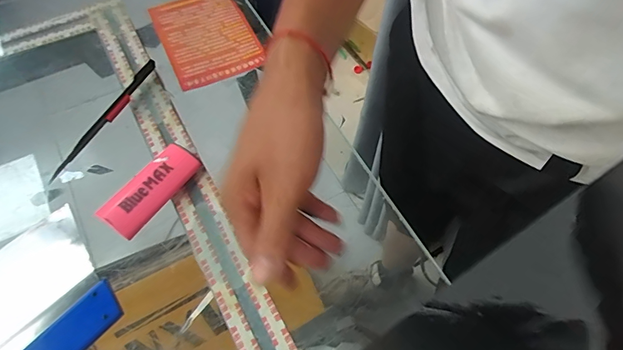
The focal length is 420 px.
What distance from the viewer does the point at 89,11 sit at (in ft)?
1.55

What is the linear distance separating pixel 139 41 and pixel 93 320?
29.9 cm

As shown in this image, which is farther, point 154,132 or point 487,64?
point 154,132

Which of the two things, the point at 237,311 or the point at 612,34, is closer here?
the point at 612,34

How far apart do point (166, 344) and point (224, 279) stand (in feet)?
1.28

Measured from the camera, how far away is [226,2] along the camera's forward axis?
1.620 feet

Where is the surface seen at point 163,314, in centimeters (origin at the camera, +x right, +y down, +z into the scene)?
(-23.4, 22.1, 65.5)

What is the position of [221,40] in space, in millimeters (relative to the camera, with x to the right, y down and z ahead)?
(-101, -151, 468)

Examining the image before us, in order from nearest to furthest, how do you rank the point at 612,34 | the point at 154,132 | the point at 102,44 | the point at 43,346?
the point at 612,34 → the point at 43,346 → the point at 154,132 → the point at 102,44

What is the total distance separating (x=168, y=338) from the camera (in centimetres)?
64.8

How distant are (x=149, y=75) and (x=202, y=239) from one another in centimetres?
19.2

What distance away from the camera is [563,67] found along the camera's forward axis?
0.24m

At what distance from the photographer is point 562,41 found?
8.75 inches

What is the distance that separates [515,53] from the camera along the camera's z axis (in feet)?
0.84

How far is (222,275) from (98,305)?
91mm

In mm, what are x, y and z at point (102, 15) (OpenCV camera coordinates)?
(-240, -182, 475)

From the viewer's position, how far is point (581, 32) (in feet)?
0.69

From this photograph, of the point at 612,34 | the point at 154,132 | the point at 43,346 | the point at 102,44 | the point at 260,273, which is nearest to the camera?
the point at 612,34

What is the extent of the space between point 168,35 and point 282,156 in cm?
29.7

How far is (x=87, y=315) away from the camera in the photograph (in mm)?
298

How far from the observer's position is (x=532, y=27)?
0.23 meters

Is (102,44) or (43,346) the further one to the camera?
(102,44)

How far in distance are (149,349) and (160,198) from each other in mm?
394
